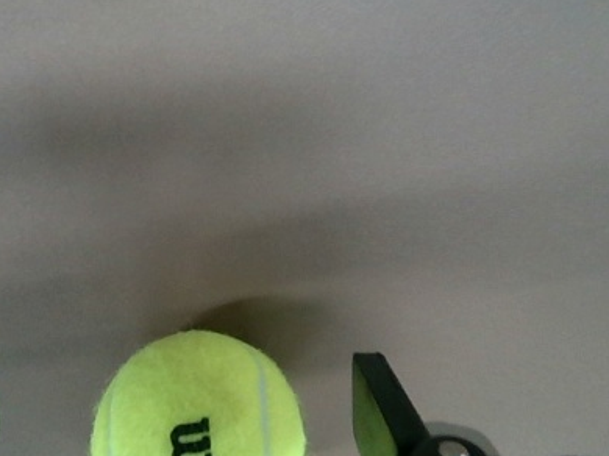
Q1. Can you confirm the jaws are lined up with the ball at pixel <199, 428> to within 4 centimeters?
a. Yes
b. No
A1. a. Yes

